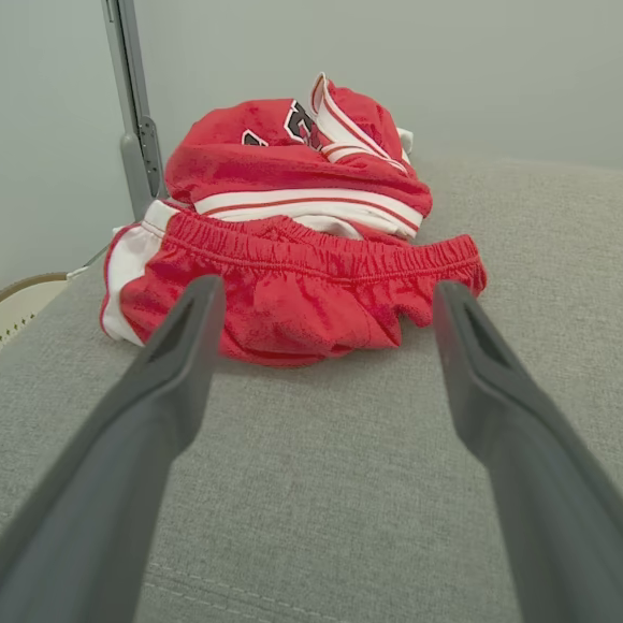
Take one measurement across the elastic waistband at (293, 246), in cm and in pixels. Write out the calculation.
Real size ~ 17.7 cm
Edges: (164, 233), (480, 265)
Apparent size = sqrt((480 - 164)**2 + (265 - 233)**2) = 318 px
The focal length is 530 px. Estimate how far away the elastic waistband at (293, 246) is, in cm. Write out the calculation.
Distance from the camera = focal length * real size / apparent size = 530 * 17.7 / 318 = 29.5 cm
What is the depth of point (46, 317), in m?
0.347
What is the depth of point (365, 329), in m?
0.268
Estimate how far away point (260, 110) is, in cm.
41.4
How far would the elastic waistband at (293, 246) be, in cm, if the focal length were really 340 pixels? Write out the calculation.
Distance from the camera = focal length * real size / apparent size = 340 * 17.7 / 318 = 18.9 cm
